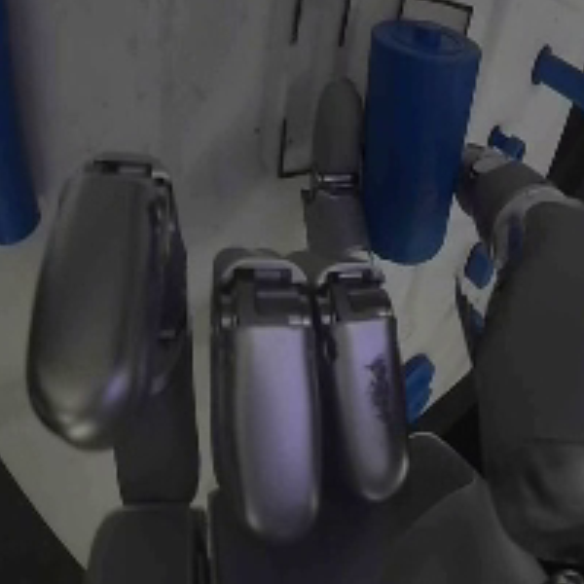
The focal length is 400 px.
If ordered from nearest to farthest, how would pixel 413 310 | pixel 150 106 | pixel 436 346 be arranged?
pixel 150 106 → pixel 413 310 → pixel 436 346

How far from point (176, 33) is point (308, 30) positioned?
0.040 metres

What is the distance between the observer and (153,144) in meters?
0.115

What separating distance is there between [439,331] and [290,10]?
255mm

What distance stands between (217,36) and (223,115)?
2.1 cm

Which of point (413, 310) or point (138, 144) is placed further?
point (413, 310)

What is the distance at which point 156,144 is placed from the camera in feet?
0.380

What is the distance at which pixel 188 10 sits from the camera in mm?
99

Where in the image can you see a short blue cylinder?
[419, 132]

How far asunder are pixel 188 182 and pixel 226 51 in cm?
3.6

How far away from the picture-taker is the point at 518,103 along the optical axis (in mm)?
198

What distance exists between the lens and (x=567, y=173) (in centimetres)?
33.0

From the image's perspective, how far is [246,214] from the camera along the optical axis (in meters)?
0.148

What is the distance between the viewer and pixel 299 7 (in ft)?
0.333

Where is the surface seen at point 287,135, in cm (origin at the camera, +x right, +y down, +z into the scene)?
(-0.2, -4.1, 12.6)

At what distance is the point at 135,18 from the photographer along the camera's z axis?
94 millimetres

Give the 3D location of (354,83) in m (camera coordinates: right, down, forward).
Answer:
(0.020, -0.056, 0.124)
